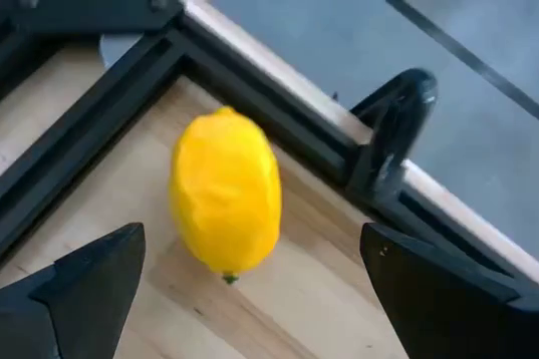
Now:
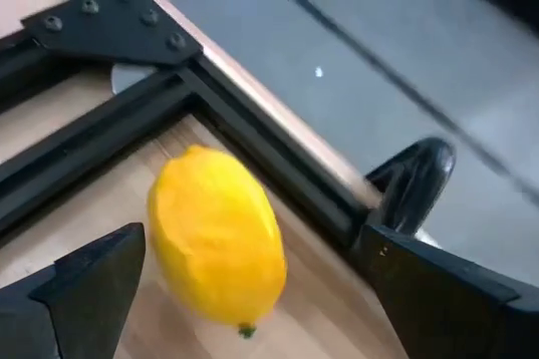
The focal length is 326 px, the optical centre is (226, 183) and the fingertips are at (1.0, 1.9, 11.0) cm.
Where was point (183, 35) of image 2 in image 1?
out of view
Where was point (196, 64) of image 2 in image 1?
[181, 24]
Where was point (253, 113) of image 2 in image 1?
[242, 66]
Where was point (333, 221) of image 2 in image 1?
[328, 160]
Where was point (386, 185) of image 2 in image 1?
[374, 121]
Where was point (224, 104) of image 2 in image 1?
[214, 61]
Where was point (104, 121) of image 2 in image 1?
[104, 99]
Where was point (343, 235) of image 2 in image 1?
[338, 172]
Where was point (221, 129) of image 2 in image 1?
[213, 86]
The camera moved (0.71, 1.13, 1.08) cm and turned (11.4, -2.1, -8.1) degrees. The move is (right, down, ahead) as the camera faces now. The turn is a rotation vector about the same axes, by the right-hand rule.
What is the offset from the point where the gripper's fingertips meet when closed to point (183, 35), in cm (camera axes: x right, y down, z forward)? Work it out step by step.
Same point in image 1: out of view, so can't triangulate
Depth: about 15.8 cm
Right of the camera = (x - centre x) * depth / focal length = (183 - 226) * 15.8 / 326 = -2.1 cm
Down from the camera = (y - centre y) * depth / focal length = (35 - 183) * 15.8 / 326 = -7.2 cm
From the fingertips = (right, down, depth) - fingertips = (-2.1, -7.2, 15.8) - (1.0, 1.9, 11.0) = (-3.1, -9.1, 4.8) cm
Would closing now pinch that exact spot? no
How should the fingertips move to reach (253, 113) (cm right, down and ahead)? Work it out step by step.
Same point in image 1: (242, 66)
Lens distortion: small
With the camera's turn undone = (242, 66) rotated by (-11.4, 2.1, 8.1) degrees = (264, 139)
Shift in y = 139 - 113 = 26 px
Pixels from centre = 139 - 183 = -44 px
Depth = (focal length * move down - pixels from centre * move ahead) / shift = (326 * 1.13 - (-44) * 1.08) / 26 = (368.38 - (-47.52)) / 26 = 415.9 / 26 = 16.0 cm
Right of the camera = (x - centre x) * depth / focal length = (253 - 226) * 16.0 / 326 = 1.3 cm
Down from the camera = (y - centre y) * depth / focal length = (113 - 183) * 16.0 / 326 = -3.4 cm
From the fingertips = (right, down, depth) - fingertips = (1.3, -3.4, 16.0) - (1.0, 1.9, 11.0) = (0.3, -5.3, 5.0) cm
Would closing now pinch that exact spot? no
